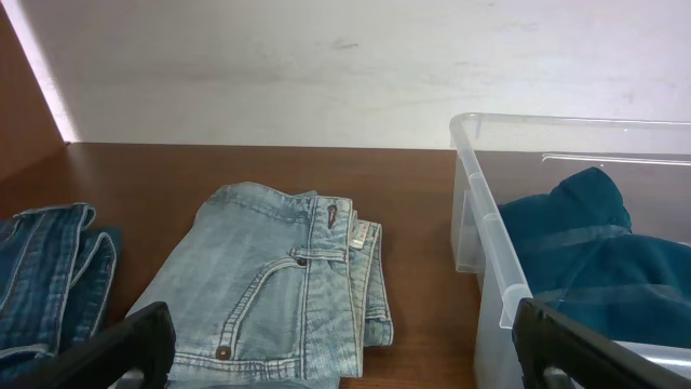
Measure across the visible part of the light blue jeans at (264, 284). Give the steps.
True size ≈ 19.6 cm
Endpoints: (150, 284), (384, 286)
Size in pixels = √((384 − 150)² + (286 − 284)²) = 234 px
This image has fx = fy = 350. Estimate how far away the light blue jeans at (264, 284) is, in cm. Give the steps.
Depth = focal length × true size ÷ size in pixels = 350 × 19.6 ÷ 234 = 29.3 cm
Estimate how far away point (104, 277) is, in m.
0.307
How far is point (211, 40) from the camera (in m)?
0.561
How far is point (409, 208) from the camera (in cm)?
46.2
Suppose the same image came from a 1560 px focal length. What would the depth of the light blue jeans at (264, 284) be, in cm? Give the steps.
Depth = focal length × true size ÷ size in pixels = 1560 × 19.6 ÷ 234 = 130.7 cm
